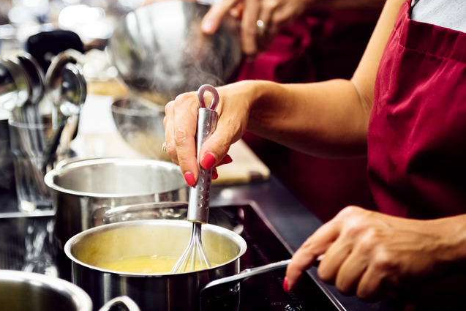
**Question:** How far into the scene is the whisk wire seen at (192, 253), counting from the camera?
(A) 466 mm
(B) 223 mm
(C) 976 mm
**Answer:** C

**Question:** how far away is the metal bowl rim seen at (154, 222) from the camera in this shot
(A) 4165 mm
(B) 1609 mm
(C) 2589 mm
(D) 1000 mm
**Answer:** D

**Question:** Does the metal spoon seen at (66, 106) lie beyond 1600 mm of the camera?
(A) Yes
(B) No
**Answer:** B

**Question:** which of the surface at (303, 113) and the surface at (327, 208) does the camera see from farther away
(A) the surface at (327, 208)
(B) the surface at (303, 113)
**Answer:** A

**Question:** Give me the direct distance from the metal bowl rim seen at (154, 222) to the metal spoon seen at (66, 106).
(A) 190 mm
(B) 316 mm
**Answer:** B

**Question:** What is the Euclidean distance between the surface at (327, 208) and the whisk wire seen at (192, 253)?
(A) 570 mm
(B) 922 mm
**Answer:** B

